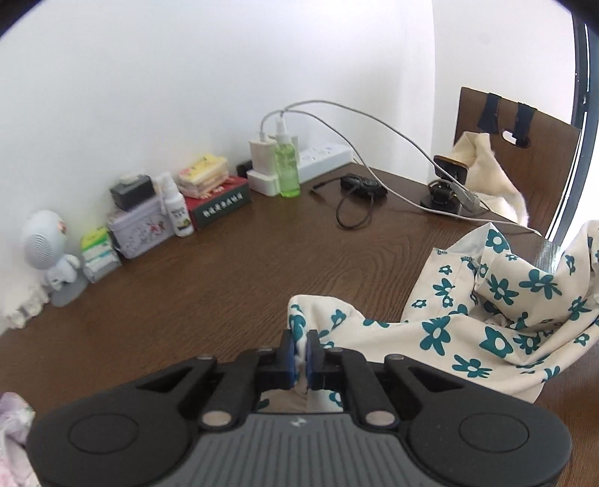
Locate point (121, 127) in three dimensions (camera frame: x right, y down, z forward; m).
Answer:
(-0.267, -0.216, 0.316)

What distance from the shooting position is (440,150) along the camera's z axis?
0.995 m

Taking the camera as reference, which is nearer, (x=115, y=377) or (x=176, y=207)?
(x=115, y=377)

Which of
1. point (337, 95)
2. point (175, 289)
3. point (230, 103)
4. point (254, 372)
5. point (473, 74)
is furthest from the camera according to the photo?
point (473, 74)

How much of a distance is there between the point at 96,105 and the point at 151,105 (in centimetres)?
9.0

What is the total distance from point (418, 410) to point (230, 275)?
21.2cm

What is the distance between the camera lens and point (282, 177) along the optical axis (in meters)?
0.397

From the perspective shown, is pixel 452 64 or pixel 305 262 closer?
pixel 305 262

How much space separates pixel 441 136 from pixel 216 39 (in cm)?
97.9

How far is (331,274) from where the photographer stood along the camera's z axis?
23.6cm

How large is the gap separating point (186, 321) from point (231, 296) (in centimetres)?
4.3

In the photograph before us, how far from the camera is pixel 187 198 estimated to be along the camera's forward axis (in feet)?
1.260

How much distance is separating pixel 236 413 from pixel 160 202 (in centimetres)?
35.4

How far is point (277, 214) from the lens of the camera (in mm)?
332

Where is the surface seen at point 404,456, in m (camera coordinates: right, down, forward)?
(0.022, 0.038, 0.046)

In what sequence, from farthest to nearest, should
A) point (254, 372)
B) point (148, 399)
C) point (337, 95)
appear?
point (337, 95) → point (254, 372) → point (148, 399)

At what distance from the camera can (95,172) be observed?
0.315 meters

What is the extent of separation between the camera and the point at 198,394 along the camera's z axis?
75 mm

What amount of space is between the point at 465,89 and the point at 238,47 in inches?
25.61

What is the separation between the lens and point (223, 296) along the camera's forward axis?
22.9 centimetres

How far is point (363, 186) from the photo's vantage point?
0.357 metres

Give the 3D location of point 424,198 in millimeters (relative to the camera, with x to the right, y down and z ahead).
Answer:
(163, -96, 332)
